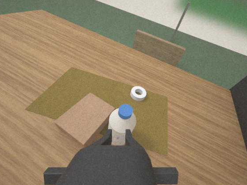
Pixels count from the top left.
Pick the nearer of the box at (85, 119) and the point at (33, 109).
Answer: The box at (85, 119).
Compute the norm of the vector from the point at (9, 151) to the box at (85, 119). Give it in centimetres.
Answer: 17.8 cm.
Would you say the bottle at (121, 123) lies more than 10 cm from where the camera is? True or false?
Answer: True.
